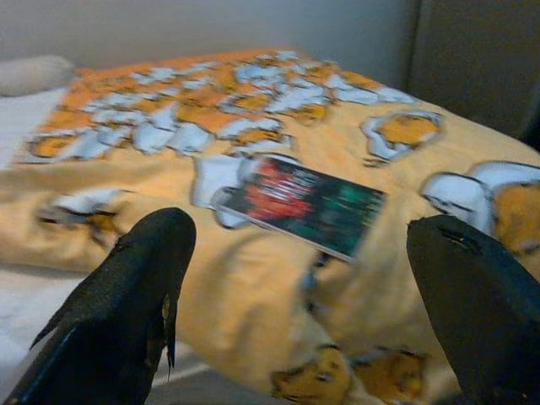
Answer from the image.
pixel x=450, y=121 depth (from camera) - 68.0 cm
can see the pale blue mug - Nope
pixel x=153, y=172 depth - 55.5 cm
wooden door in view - Nope
